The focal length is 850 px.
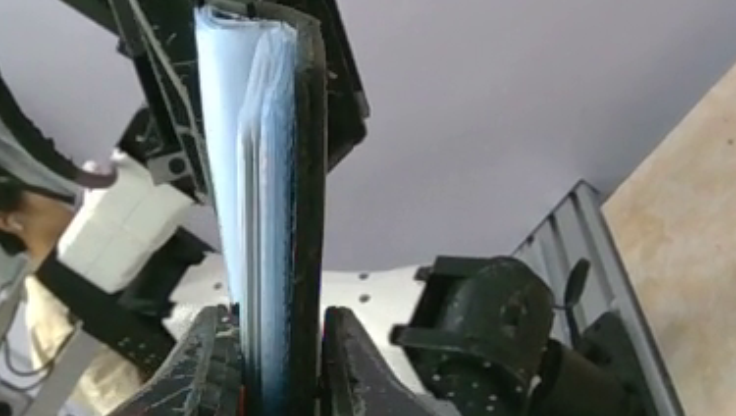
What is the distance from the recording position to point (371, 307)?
0.516m

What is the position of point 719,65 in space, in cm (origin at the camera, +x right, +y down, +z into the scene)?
(30.1, -12.2, 75.0)

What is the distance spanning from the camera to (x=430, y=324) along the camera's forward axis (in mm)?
499

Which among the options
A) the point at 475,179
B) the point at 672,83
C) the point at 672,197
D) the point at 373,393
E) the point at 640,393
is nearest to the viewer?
the point at 373,393

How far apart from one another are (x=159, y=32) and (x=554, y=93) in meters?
0.571

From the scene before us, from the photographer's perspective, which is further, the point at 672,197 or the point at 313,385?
the point at 672,197

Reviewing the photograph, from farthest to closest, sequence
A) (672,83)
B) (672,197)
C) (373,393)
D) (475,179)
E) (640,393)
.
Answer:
(475,179), (672,83), (672,197), (640,393), (373,393)

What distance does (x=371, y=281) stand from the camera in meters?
0.530

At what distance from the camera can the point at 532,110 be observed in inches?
30.66

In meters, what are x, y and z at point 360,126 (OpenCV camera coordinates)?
(-0.003, -0.027, 0.287)

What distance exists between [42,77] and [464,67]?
399 millimetres

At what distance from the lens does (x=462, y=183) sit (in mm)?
815

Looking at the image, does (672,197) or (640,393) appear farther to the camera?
(672,197)

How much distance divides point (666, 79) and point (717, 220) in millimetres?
213

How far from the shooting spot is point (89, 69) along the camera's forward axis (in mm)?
786

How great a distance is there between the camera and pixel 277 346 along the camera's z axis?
0.105 meters

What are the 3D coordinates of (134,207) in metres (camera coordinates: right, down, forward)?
(-0.140, -0.001, 0.500)

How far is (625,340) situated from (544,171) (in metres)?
0.252

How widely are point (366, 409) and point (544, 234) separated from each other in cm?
72.8

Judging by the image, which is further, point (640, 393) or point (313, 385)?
point (640, 393)

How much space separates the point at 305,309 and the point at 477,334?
385mm

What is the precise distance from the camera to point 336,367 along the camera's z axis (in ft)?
0.366

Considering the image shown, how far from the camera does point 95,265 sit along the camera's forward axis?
0.542 metres
